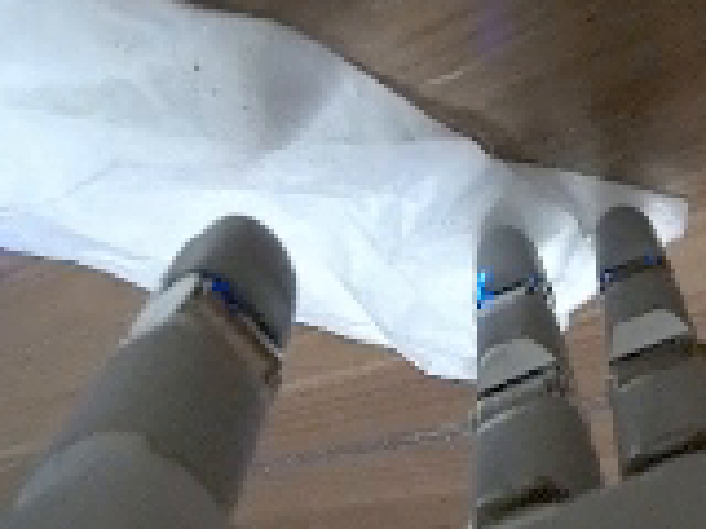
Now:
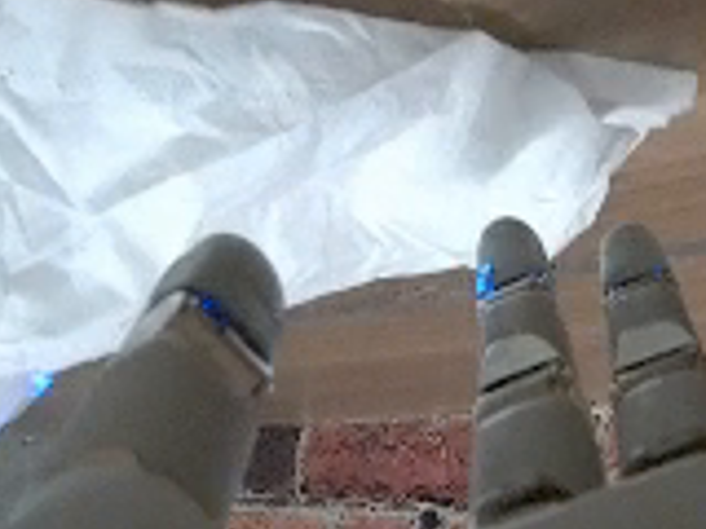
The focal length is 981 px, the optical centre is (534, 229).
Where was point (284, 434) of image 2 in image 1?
out of view
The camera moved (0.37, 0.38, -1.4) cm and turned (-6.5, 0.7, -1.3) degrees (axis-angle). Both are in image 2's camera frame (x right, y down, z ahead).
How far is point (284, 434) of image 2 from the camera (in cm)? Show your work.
In image 1: out of view, so can't triangulate
Depth ≈ 83.7 cm
